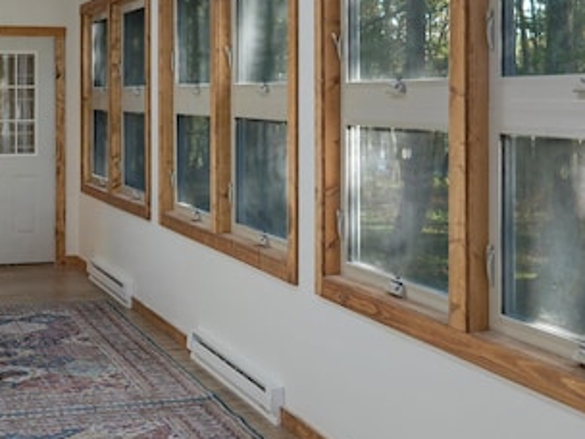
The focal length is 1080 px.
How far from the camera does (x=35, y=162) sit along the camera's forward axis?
972 cm

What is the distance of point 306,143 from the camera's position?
4.69 meters

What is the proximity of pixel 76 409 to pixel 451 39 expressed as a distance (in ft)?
8.88

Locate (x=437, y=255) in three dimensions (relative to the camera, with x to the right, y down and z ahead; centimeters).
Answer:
(51, 13, 385)

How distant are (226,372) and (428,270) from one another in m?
1.96

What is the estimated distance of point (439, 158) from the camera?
12.5ft

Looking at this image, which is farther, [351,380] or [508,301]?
[351,380]

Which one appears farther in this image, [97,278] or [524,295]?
[97,278]

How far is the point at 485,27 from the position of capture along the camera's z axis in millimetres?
3432

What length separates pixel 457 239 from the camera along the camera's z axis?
3512 mm

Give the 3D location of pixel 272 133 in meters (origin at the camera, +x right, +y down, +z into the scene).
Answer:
(-0.10, -0.43, 5.35)

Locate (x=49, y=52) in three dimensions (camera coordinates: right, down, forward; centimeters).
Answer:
(-221, -151, 963)

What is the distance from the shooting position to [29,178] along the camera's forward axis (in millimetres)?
9687

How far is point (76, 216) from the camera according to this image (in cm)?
975

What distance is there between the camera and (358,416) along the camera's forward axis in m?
4.22

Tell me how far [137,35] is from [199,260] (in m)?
2.29

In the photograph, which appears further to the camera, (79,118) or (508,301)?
(79,118)

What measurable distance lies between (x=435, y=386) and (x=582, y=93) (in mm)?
1164

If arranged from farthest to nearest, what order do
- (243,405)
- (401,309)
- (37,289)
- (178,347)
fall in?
(37,289), (178,347), (243,405), (401,309)

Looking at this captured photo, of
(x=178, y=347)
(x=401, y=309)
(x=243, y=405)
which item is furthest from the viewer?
(x=178, y=347)

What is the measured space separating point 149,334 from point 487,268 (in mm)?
3746

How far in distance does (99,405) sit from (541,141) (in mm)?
2825

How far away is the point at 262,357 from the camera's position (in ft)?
17.3
